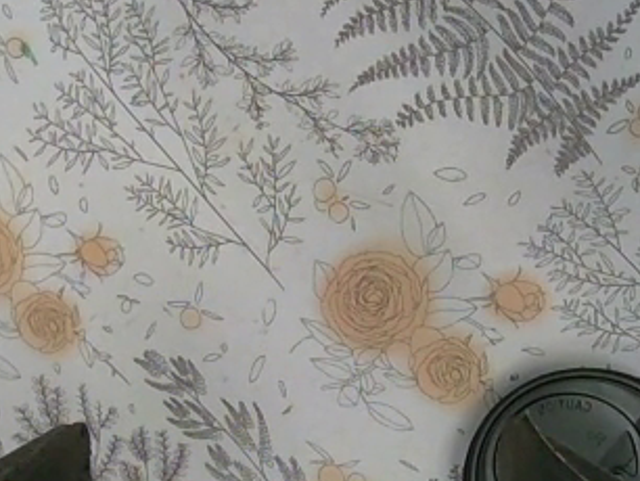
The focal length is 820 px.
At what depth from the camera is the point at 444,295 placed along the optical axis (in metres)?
0.33

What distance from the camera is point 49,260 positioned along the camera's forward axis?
0.35 m

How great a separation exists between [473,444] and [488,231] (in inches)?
3.34

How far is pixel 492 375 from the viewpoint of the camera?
0.33 metres

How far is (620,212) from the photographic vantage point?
0.32 metres

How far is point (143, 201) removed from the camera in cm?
34.2

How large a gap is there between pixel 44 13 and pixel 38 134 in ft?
0.16

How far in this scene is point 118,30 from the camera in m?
0.34

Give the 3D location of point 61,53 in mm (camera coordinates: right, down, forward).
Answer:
(-105, -75, 343)

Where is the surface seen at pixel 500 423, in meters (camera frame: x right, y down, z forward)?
(0.072, 0.073, 0.321)

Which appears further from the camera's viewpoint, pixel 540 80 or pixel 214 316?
pixel 214 316

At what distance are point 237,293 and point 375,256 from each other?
0.06 meters

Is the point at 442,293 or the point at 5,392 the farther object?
the point at 5,392

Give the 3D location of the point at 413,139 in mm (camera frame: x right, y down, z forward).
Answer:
(36, -38, 326)

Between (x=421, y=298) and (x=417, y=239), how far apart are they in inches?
0.92

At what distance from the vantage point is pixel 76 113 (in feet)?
1.13

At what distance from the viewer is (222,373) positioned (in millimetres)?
342

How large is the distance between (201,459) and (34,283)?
0.10 meters

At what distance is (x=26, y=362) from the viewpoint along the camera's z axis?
354mm

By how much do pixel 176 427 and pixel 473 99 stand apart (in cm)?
18.1
